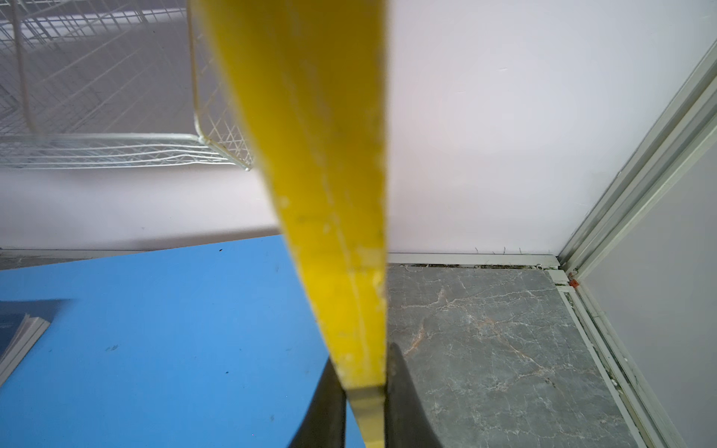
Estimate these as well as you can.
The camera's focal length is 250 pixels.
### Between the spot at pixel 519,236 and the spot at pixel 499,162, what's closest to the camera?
the spot at pixel 499,162

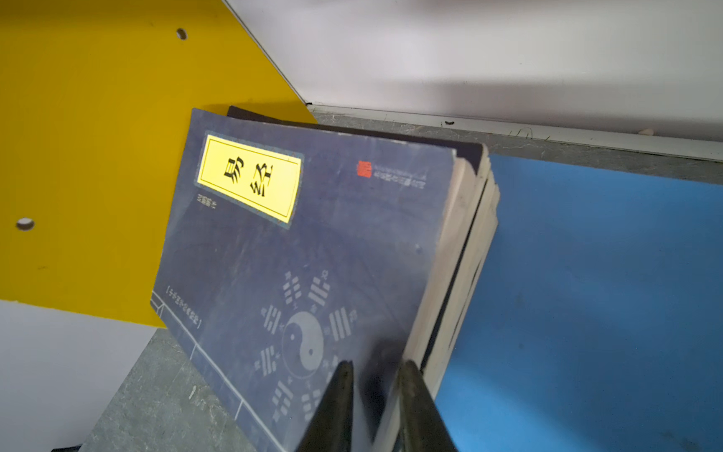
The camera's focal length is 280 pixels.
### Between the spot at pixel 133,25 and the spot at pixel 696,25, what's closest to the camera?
the spot at pixel 133,25

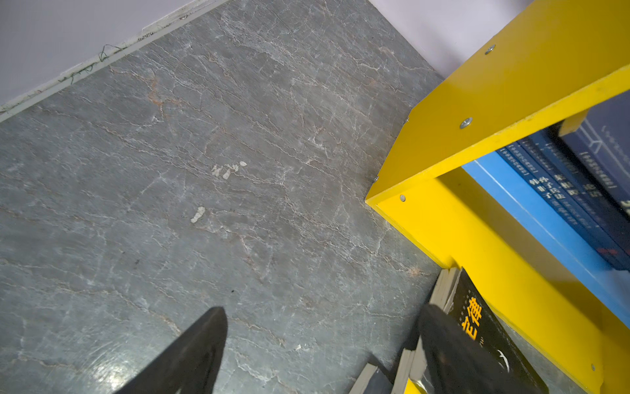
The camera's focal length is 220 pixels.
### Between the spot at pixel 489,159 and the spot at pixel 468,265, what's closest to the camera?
the spot at pixel 489,159

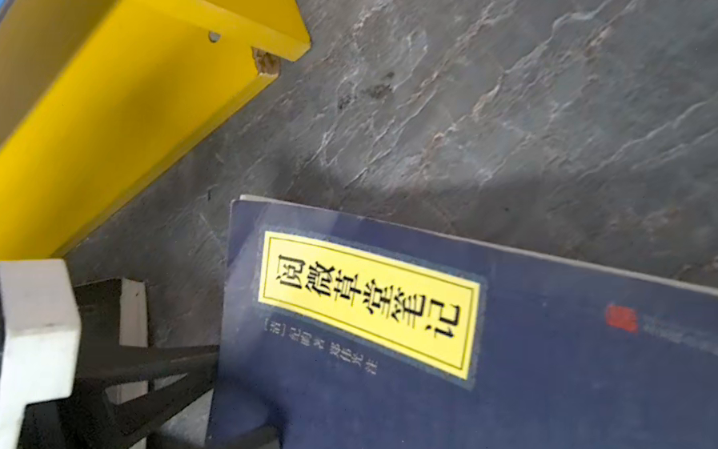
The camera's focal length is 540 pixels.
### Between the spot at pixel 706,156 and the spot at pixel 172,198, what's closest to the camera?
the spot at pixel 706,156

